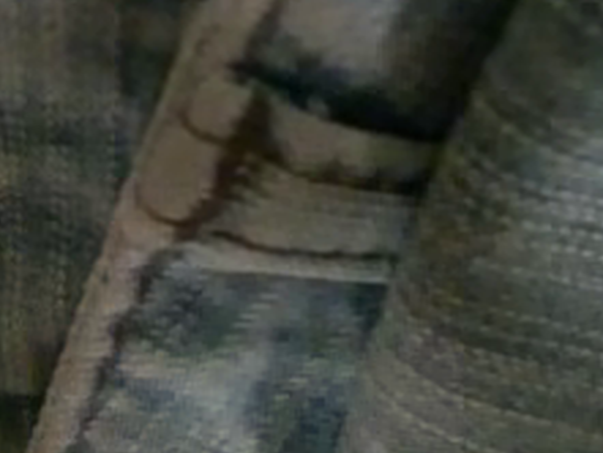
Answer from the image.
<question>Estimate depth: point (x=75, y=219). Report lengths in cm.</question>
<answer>Approx. 7 centimetres</answer>
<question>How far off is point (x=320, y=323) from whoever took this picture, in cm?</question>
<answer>Approx. 6 centimetres</answer>
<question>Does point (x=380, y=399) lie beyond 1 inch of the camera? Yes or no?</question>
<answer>Yes</answer>
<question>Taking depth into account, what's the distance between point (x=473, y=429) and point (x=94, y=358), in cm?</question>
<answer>Approx. 3 centimetres</answer>
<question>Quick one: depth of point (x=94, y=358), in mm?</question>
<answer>Approx. 63 millimetres</answer>
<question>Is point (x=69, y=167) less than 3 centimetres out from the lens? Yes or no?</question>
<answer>No</answer>
